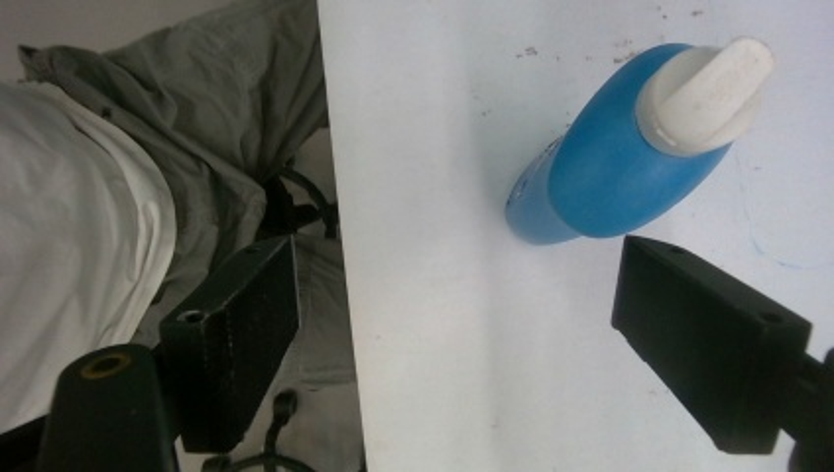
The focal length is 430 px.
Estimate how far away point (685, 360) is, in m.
0.08
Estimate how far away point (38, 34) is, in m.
1.06
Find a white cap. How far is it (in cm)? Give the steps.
Pixel: (699, 93)
Edge pixels: (686, 52), (730, 140)
Apparent size = √((730 − 686)² + (140 − 52)²) = 98 px
True size ≈ 3.1 cm
Distance = focal length × true size / apparent size = 430 × 3.1 / 98 = 13.6 cm
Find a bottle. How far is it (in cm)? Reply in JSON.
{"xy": [661, 122], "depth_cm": 13.6}
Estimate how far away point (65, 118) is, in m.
0.38
